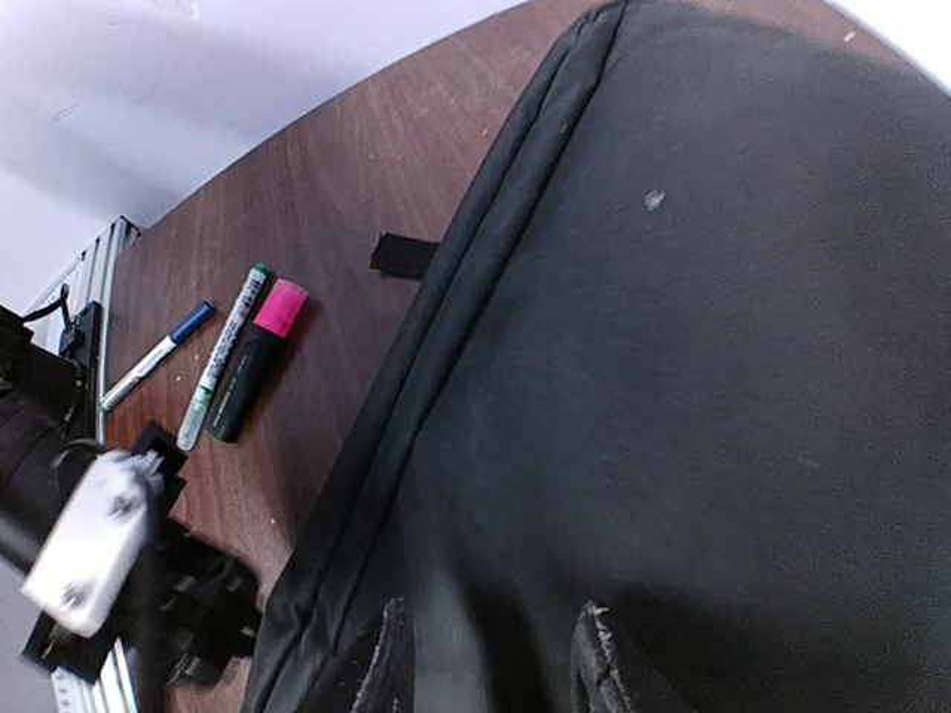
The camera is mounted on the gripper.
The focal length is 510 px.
<question>Would the bag @ (659, 400) have to move leftward in the picture to reach its centre?
[1] no [2] yes</question>
<answer>2</answer>
<question>Suppose another picture is butted against this photo's right edge. Is the bag @ (659, 400) nearer that shared border than the opposite edge?
[1] yes [2] no</question>
<answer>1</answer>
